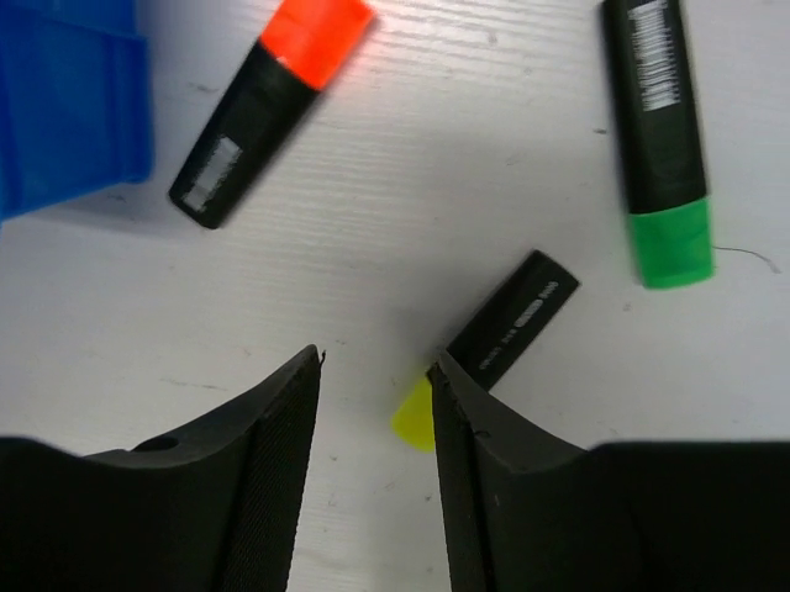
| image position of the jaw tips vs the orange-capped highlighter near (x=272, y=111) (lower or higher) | lower |
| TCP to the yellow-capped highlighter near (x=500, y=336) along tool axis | 1.3in |
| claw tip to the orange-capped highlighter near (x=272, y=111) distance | 3.8in |
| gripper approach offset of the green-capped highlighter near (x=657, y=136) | 2.6in |
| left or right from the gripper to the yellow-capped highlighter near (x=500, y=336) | right |
